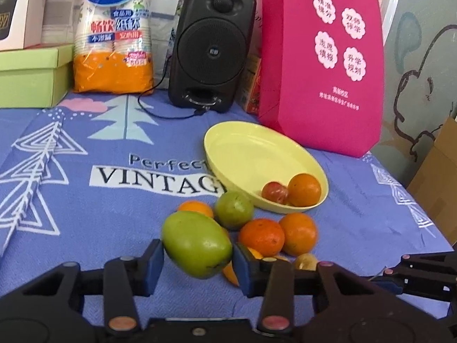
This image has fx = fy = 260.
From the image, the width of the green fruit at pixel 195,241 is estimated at 0.045 metres.
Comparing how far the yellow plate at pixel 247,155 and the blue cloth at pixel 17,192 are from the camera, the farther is the yellow plate.
